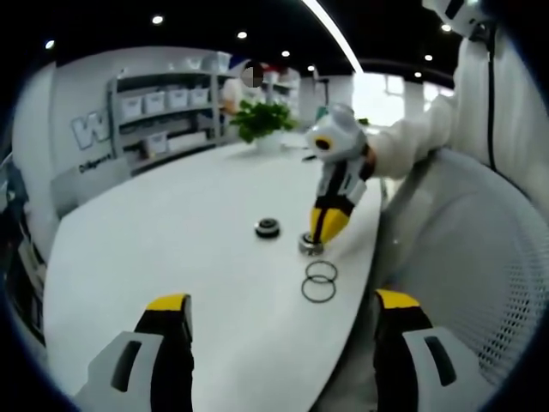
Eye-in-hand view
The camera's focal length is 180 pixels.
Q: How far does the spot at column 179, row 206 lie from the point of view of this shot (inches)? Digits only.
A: 17.4
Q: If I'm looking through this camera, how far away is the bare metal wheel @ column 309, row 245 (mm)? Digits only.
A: 263
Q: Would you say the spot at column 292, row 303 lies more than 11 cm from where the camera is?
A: Yes
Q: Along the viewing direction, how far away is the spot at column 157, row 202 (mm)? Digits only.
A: 476
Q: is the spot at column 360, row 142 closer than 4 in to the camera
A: No
